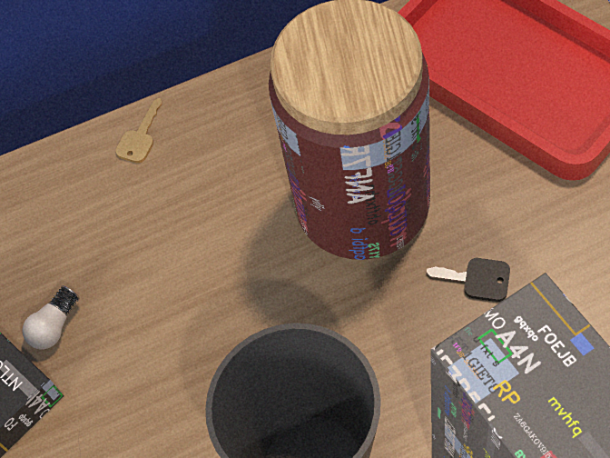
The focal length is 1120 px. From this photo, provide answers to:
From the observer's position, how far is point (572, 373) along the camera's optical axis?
0.47 metres

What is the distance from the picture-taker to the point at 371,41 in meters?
0.57

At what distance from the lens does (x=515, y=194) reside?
2.269ft

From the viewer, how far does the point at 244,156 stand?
725 millimetres

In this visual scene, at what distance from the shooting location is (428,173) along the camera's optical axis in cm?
64.9

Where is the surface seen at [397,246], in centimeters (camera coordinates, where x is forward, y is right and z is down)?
(67.1, 5.5, 1.1)

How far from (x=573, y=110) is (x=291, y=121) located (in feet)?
0.75

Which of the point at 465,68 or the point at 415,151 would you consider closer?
the point at 415,151

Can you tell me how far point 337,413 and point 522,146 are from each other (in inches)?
8.22

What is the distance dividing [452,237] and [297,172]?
123 millimetres

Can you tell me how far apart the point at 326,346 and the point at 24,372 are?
18.7 cm

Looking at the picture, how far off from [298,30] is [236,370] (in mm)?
176

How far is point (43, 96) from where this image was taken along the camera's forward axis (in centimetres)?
95.2

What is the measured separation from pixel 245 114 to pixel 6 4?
9.28 inches

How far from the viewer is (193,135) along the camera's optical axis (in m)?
0.74

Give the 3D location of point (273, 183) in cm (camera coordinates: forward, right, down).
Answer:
(71.3, -2.0, -2.9)

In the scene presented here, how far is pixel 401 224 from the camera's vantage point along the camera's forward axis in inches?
25.60

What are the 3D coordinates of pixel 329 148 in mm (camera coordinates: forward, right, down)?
(567, 12, -41)

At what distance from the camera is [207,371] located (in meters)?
0.66

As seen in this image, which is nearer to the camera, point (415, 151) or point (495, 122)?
point (415, 151)
